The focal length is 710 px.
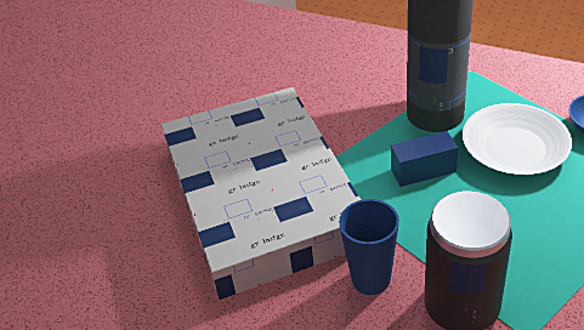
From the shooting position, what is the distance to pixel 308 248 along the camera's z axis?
0.85 m

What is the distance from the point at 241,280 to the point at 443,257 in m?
0.26

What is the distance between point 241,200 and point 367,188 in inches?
6.95

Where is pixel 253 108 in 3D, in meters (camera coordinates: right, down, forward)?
(-0.055, -0.081, 1.026)

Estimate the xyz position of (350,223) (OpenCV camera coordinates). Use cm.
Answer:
(6.7, 6.7, 80.9)

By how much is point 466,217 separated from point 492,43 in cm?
172.9

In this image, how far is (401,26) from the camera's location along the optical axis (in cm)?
242.4

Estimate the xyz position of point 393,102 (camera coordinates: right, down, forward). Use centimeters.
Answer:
(15.9, -9.7, 108.9)

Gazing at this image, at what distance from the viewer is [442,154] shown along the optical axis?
0.93 m

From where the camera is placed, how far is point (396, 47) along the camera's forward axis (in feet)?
3.93

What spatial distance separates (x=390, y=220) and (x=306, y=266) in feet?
0.43

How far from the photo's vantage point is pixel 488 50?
116.8 centimetres

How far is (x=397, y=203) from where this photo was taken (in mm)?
931

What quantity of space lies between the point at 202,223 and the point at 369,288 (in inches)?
8.48

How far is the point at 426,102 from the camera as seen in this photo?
0.99 meters

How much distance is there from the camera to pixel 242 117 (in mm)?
1014

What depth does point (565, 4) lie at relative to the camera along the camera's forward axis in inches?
95.96
